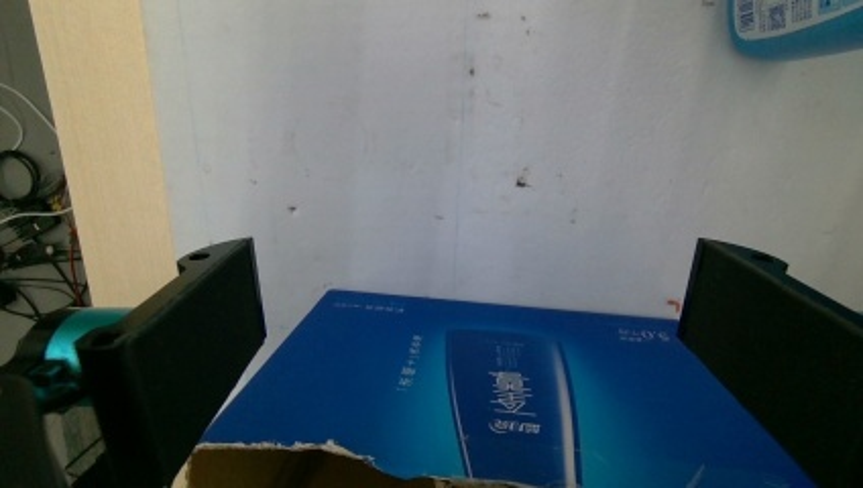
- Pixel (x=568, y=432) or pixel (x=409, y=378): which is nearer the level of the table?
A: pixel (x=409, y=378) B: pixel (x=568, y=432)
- A
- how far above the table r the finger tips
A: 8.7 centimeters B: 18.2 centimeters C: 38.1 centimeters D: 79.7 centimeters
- B
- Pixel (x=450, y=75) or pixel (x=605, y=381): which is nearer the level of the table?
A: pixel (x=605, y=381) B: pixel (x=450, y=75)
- B
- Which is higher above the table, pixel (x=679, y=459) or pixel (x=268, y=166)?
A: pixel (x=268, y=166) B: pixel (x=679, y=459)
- B
